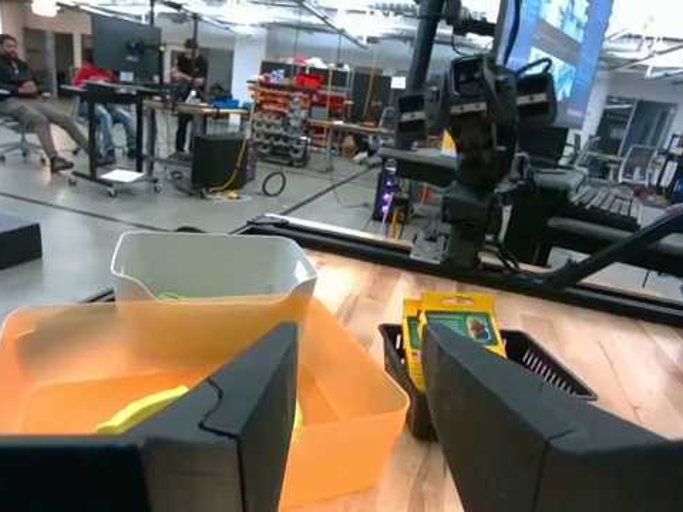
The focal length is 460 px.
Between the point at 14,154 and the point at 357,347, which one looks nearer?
the point at 357,347

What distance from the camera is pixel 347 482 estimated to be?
311mm

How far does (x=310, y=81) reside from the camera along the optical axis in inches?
161.55

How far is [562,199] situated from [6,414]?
1.04 meters

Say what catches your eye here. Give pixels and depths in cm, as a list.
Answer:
- grey bin (208, 263): 49.3 cm
- orange bin (144, 342): 38.5 cm

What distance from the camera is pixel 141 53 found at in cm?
321.8

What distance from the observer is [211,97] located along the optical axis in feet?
12.63

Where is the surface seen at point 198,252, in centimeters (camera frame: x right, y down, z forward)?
(-15.3, -0.4, 48.4)

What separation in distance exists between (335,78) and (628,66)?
241.3cm

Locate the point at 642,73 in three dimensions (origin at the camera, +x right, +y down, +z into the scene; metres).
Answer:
(2.433, -1.482, 3.839)

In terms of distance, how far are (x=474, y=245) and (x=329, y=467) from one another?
0.50 m

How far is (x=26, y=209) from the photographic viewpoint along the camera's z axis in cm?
280.8

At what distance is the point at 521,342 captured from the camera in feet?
1.52

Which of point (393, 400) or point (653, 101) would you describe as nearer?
point (393, 400)

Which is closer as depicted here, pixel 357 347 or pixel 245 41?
pixel 357 347

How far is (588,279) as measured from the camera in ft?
2.62

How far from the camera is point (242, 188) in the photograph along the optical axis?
3.70 meters

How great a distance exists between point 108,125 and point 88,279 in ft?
6.37
